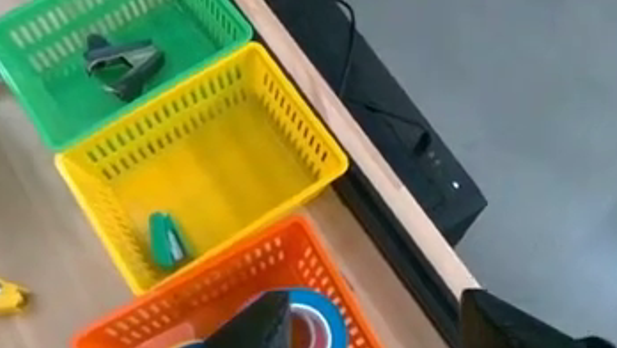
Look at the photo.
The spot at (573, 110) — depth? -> I'd estimate 140.7 cm.
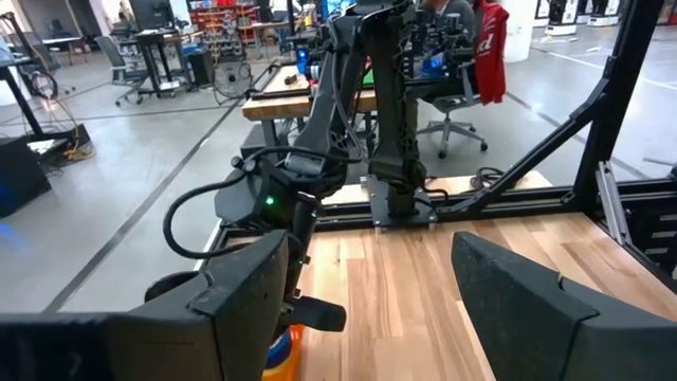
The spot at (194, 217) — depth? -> I'd estimate 241.4 cm.
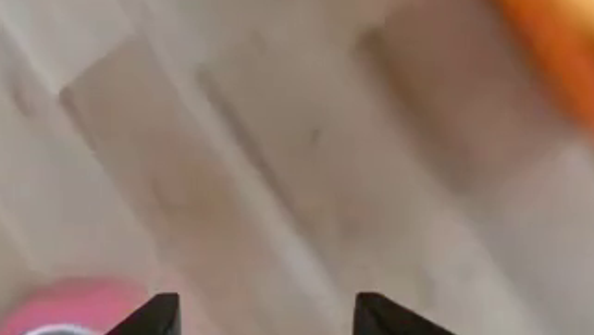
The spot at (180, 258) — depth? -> I'd estimate 20.7 cm.
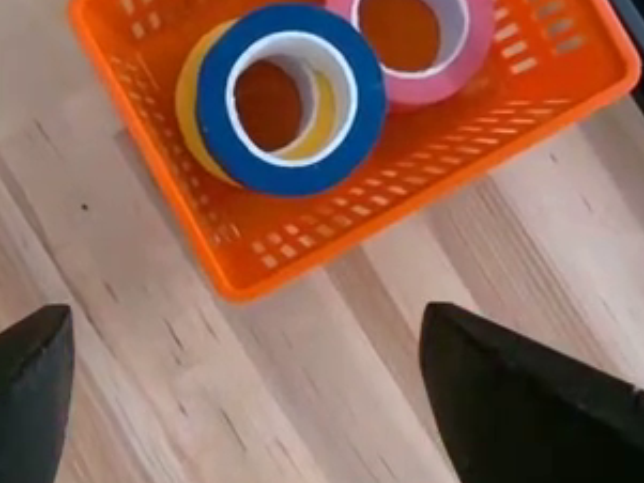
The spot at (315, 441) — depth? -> I'd estimate 28.4 cm.
